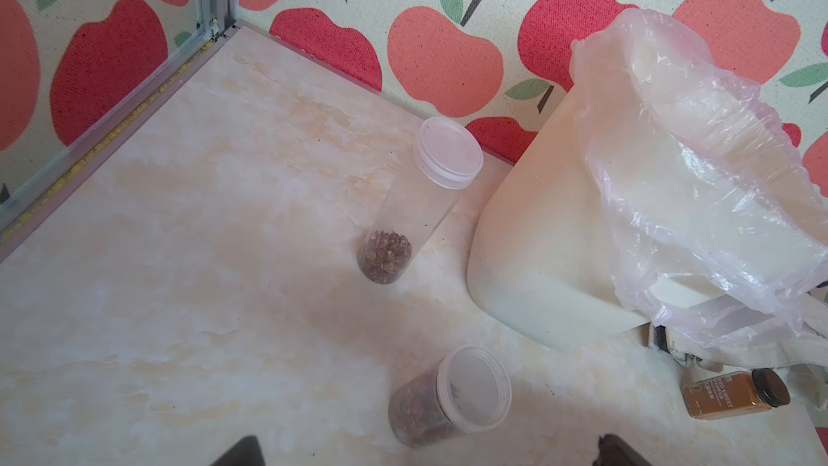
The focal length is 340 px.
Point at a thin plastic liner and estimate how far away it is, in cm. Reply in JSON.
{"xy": [711, 202], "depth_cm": 21.3}
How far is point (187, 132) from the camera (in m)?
0.37
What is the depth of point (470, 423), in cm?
21.7
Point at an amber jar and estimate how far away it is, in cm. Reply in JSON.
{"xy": [735, 394], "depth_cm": 44.2}
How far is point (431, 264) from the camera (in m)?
0.42
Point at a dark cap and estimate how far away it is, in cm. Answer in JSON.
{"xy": [770, 383], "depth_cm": 42.2}
